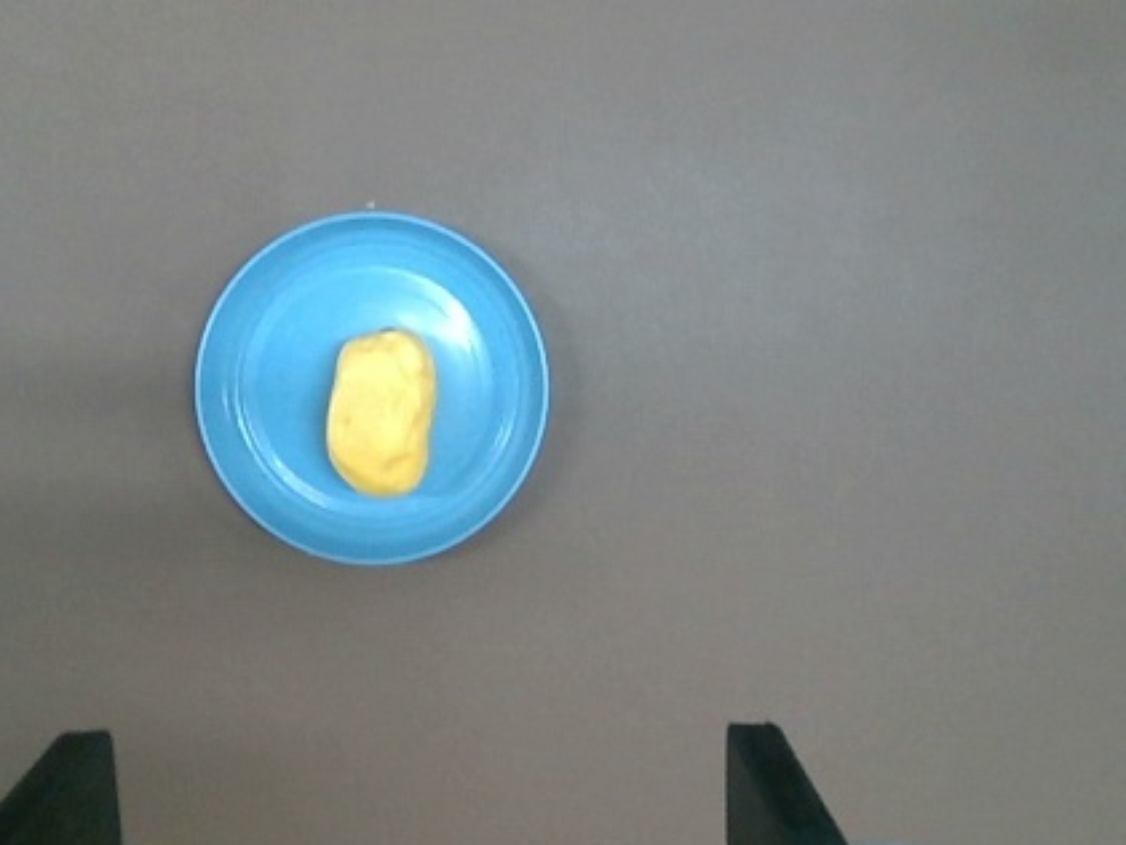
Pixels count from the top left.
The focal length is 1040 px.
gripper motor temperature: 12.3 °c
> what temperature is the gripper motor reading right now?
the gripper motor is reading 12.3 °c.
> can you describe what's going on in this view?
a round blue plate sits on a plain grey-brown surface with a lumpy yellow object, a bit like a potato, resting on it. two dark gripper fingers poke in at the bottom of the frame, and the rest of the surface is mostly empty.
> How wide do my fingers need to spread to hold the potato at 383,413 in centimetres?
around 5.5 cm
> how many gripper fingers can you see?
two of them
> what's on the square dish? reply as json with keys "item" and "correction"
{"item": "a lumpy yellow object that looks like a potato", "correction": "the dish is round, not square"}
